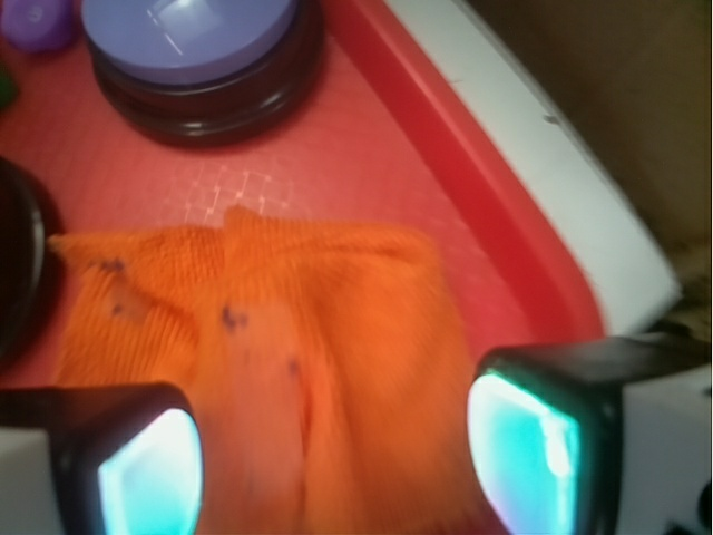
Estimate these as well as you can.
How far apart are the spot at pixel (179,117) and the spot at pixel (174,174) in real space, point to point?
[A] 4.1 cm [B] 2.0 cm [C] 8.6 cm
B
How far apart are the spot at pixel (442,320) and the spot at pixel (128,202) in real space, point to point?
[A] 11.4 cm [B] 6.3 cm
A
How far apart are the spot at pixel (55,278) and the spot at pixel (517,315) in real space, point to point?
[A] 9.1 cm [B] 16.3 cm
B
What depth does the camera see the spot at pixel (517,315) at?
[A] 12.7 cm [B] 44.8 cm [C] 23.9 cm [D] 6.8 cm
A
What's the camera depth reading for the spot at pixel (174,174)?
[A] 22.4 cm [B] 4.4 cm [C] 7.6 cm [D] 13.0 cm
D
Range to the spot at pixel (179,117)?
[A] 12.4 cm [B] 6.4 cm
A
